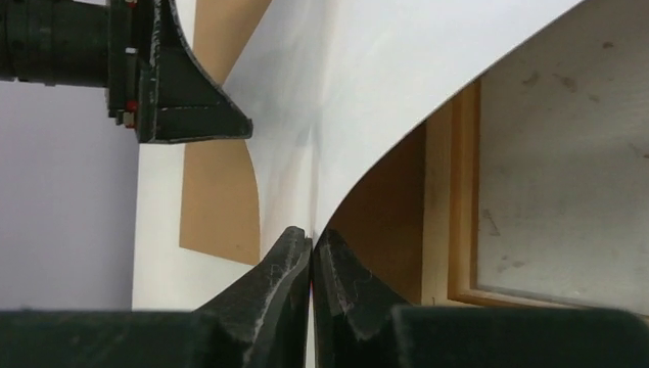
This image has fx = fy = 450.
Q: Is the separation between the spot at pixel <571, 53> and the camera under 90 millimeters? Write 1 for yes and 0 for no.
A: 0
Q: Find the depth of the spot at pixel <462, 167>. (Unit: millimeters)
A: 223 millimeters
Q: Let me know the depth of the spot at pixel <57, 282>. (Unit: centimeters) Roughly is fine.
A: 54 centimeters
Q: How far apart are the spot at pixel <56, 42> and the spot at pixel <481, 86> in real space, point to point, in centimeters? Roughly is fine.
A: 25 centimeters
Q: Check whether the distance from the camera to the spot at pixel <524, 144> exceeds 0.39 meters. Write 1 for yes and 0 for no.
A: 0
